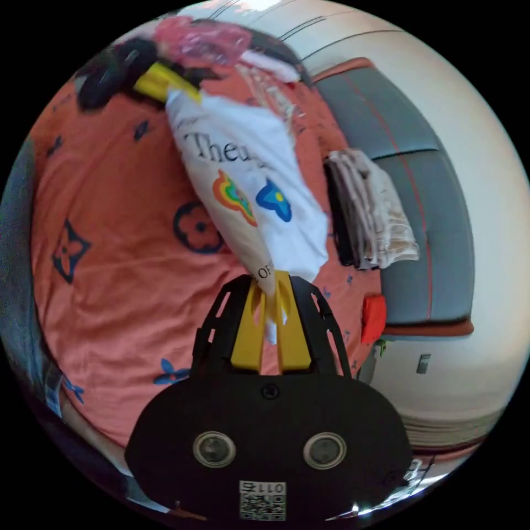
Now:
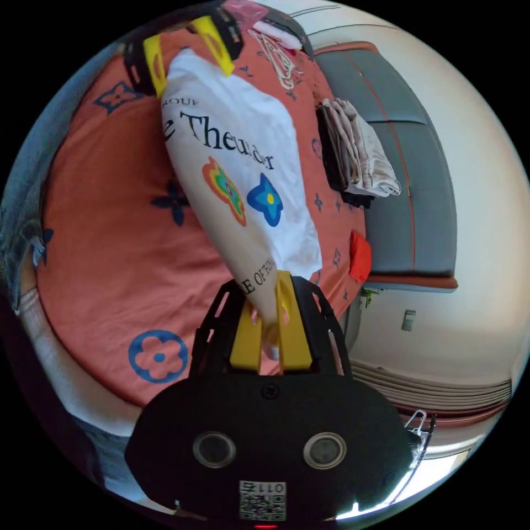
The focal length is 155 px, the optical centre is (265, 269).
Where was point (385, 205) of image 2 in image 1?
hidden
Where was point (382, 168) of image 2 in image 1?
[400, 234]
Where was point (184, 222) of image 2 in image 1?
hidden
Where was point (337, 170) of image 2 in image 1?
[348, 245]
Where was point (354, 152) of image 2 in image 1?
[368, 223]
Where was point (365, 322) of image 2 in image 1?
[379, 367]
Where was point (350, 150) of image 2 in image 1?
[364, 221]
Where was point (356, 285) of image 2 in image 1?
[368, 347]
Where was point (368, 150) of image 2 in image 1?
[384, 216]
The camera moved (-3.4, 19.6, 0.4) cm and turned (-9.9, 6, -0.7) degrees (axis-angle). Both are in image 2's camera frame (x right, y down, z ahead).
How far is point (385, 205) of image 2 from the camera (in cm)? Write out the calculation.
In image 1: hidden, so can't triangulate
Estimated depth: about 73.7 cm
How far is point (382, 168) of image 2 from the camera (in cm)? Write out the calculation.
In image 1: (400, 234)
Lens distortion: too large to triangulate
Estimated depth: about 39.5 cm
